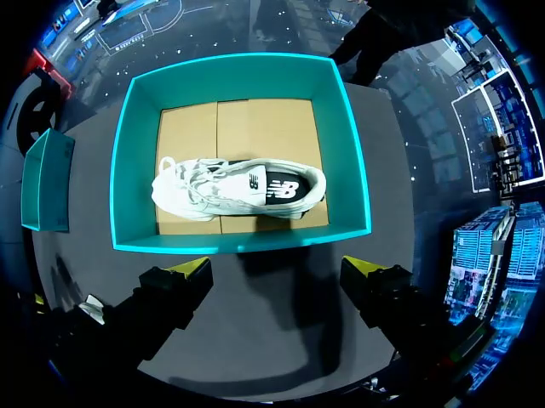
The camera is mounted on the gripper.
Q1. Check whether the width of the white shoe is under 3 cm.
1. No
2. Yes
A1. 1. No

Q2. How much distance separates the camera from the white shoe?
1. 24 cm
2. 14 cm
A2. 1. 24 cm

